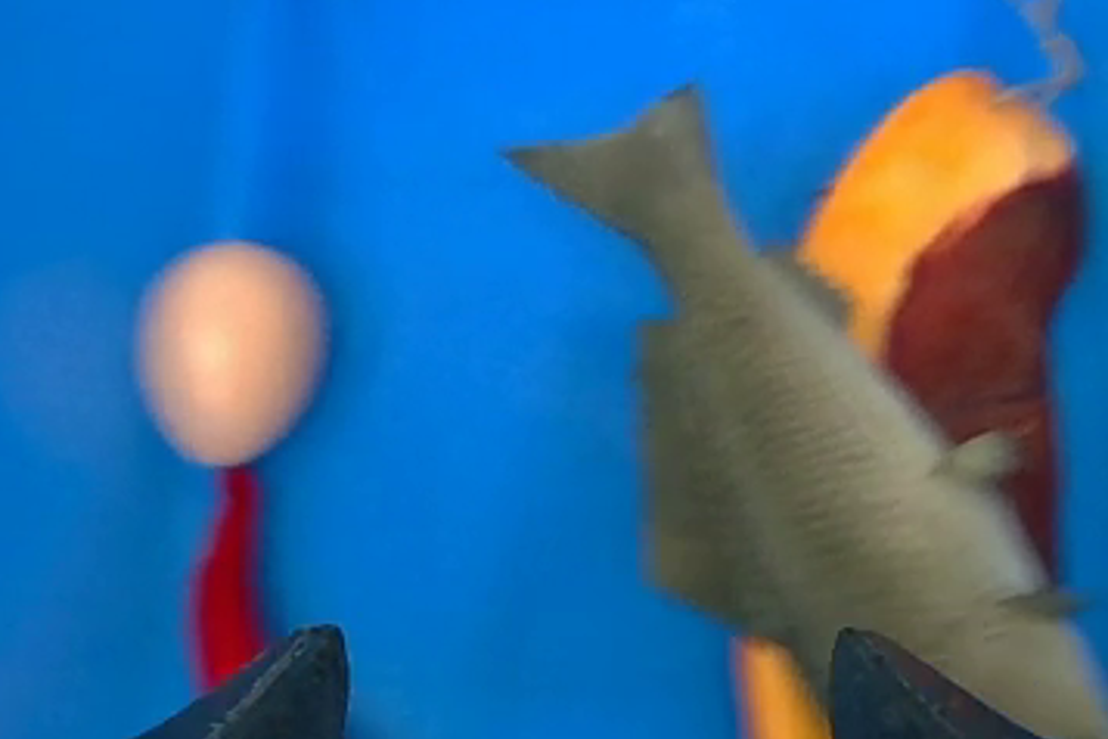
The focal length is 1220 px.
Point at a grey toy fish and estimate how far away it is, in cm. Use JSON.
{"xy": [817, 510], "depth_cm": 26.5}
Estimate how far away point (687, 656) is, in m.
0.316
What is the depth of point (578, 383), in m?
0.337
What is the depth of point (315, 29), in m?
0.374
